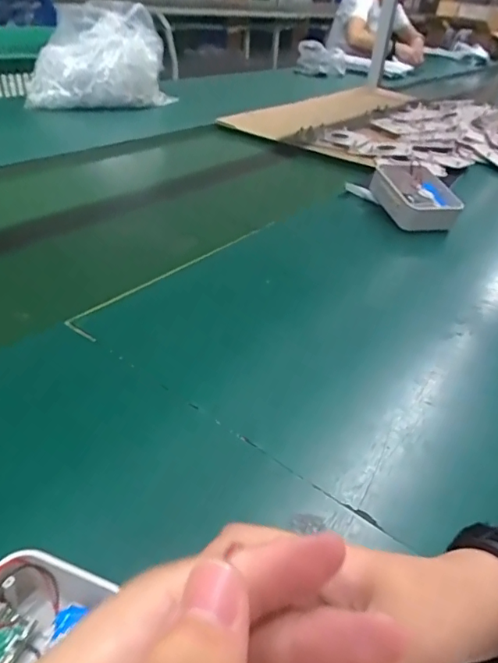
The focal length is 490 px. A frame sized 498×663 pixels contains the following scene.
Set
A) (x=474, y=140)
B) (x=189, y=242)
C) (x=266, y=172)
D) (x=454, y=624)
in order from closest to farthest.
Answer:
(x=454, y=624) → (x=189, y=242) → (x=266, y=172) → (x=474, y=140)

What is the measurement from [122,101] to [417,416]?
1.003 m

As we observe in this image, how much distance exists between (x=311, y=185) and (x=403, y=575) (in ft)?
2.558

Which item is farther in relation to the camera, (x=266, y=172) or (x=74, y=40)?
(x=74, y=40)

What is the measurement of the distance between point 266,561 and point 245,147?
3.463ft

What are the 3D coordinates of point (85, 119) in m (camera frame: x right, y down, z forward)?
(-0.349, -0.452, 1.084)

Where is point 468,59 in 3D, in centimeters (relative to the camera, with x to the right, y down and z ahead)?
(104.9, -129.5, 236.8)

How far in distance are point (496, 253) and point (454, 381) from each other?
744mm

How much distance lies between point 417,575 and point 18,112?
3.868 ft

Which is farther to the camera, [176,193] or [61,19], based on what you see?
[61,19]

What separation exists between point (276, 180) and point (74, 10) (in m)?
0.601

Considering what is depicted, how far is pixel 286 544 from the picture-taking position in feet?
0.344

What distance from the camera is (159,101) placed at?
1.216 metres

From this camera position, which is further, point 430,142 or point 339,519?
point 430,142

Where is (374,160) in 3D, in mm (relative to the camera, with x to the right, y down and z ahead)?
(244, -333, 964)

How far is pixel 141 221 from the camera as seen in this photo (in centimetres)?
69.2

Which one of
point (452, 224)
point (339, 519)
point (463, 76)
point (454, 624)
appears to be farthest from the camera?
point (463, 76)

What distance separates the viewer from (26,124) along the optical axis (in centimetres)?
103.9

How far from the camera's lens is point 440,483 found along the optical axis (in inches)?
14.87

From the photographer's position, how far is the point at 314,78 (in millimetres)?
1752

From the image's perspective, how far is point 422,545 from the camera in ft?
1.072

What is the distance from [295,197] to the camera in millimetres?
848

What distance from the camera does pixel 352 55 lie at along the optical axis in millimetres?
1818
